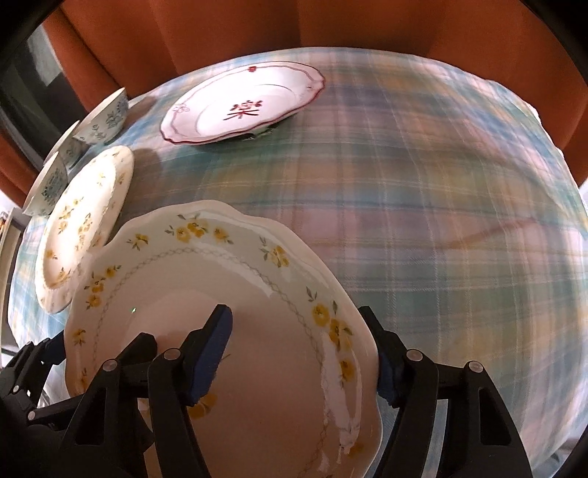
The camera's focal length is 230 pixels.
Kindly provide the distance between the spot at [438, 83] and the spot at [186, 109]. (in centimeters) A rough figure will do.
35 centimeters

The spot at [402, 278] is it farther from camera than the spot at [291, 367]? (Y/N)
Y

camera to the spot at [216, 279] longer than camera to the spot at [254, 182]? (Y/N)
N

Distance from camera to the spot at [186, 109]: does it exceed 8 centimeters? (Y/N)
Y

